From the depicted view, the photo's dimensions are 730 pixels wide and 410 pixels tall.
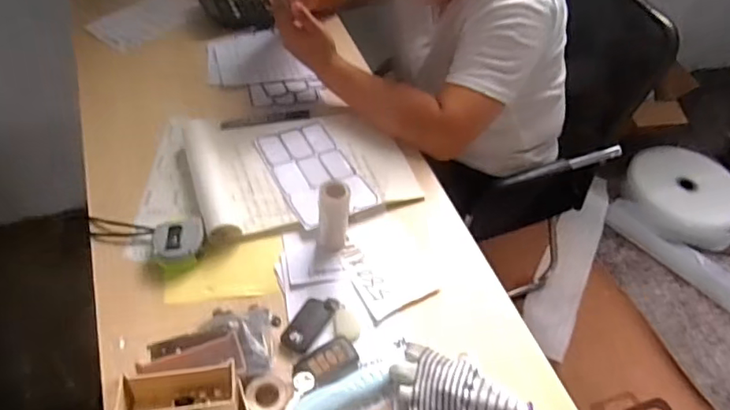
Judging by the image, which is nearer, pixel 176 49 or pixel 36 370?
pixel 176 49

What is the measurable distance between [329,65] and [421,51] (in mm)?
254

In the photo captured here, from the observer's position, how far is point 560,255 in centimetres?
159.4

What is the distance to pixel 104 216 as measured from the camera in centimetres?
74.4

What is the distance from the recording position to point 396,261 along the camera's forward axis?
0.741 meters

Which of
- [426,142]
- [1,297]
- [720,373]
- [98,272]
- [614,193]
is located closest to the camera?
[98,272]

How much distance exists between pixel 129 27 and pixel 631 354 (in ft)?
4.675

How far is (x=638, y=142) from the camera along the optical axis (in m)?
1.857

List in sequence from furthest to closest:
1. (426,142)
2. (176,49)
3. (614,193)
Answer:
(614,193)
(176,49)
(426,142)

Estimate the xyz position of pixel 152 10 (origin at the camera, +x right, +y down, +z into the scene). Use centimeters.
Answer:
(-40.0, -36.6, 104.4)

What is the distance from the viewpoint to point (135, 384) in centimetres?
54.7

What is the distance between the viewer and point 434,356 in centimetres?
61.1

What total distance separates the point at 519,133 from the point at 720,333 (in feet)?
3.293

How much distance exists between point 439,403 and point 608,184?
1511 millimetres

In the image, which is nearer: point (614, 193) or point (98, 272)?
point (98, 272)

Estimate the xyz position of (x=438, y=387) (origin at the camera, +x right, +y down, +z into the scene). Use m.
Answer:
(0.079, 0.195, 0.592)

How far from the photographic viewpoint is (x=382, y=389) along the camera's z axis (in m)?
0.623

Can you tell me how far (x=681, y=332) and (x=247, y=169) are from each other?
1369mm

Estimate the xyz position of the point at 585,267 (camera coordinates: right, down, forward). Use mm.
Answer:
(653, 186, 1644)

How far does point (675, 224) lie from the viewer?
1869 millimetres

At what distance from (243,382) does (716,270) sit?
1.640 m

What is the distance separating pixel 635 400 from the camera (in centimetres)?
140.4
